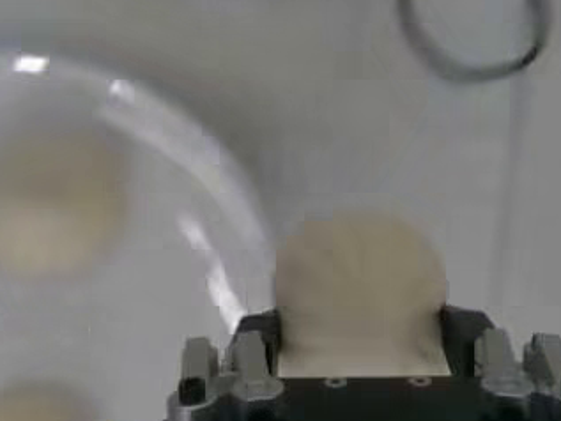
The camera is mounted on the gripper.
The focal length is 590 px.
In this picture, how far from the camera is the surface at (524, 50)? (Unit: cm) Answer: 47.8 centimetres
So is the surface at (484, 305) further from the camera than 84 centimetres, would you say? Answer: no
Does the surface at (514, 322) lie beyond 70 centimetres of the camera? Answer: no
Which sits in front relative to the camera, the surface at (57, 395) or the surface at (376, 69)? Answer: the surface at (57, 395)
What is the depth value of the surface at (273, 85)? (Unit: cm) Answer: 41.2 centimetres
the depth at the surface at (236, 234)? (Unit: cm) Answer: 39.1 centimetres
